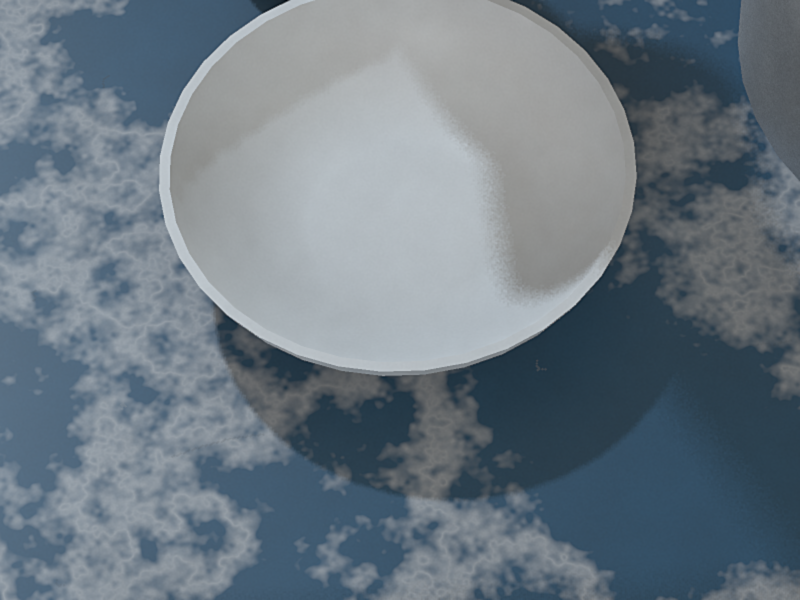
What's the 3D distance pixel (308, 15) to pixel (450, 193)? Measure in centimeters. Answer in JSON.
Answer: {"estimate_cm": 6.7}
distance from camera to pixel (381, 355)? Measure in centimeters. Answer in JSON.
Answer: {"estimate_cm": 83.6}
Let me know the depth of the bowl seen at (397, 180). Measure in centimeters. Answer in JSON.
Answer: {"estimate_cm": 87.7}
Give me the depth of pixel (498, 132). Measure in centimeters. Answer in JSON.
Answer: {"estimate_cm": 88.2}
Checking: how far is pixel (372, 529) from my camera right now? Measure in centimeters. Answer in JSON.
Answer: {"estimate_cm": 82.1}
